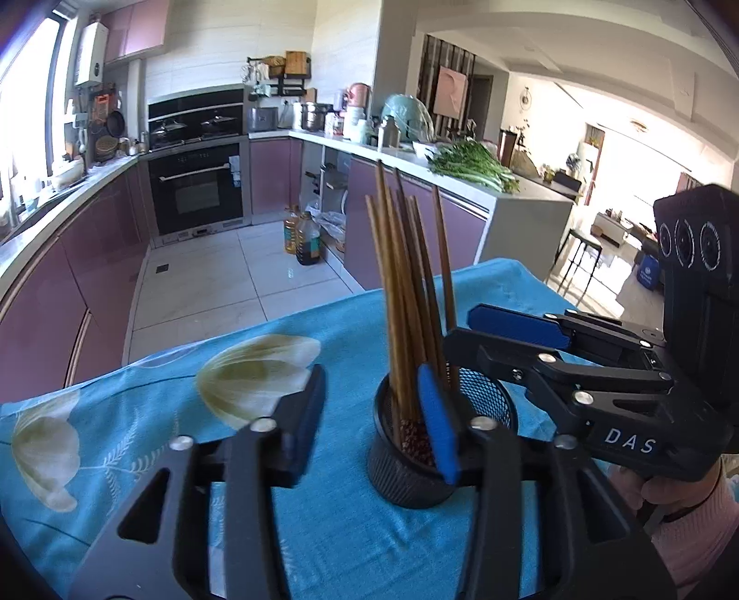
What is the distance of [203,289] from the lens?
1.51 metres

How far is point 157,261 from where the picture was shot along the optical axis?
167.2 centimetres

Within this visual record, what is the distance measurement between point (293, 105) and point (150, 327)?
2.25m

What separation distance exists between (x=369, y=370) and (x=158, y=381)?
22.4cm

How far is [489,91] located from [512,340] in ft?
15.31

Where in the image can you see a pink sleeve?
(683,522)

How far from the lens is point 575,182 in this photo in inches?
79.30

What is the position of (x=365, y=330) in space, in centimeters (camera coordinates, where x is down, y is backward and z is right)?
(3.7, -32.3, -0.8)

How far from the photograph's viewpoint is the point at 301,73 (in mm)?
2006

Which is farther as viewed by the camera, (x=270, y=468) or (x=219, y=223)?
(x=219, y=223)

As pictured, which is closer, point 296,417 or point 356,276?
point 296,417

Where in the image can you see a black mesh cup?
(406,465)

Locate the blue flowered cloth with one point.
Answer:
[138, 439]

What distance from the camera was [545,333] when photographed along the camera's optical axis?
0.431ft

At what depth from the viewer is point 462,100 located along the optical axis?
308.8cm

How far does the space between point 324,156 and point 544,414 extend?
5.505 feet

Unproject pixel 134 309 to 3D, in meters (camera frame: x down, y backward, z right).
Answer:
(0.070, -1.212, -1.373)

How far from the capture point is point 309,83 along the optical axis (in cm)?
211.6

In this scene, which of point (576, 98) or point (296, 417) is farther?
point (576, 98)

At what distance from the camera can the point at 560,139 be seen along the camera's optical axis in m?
4.02
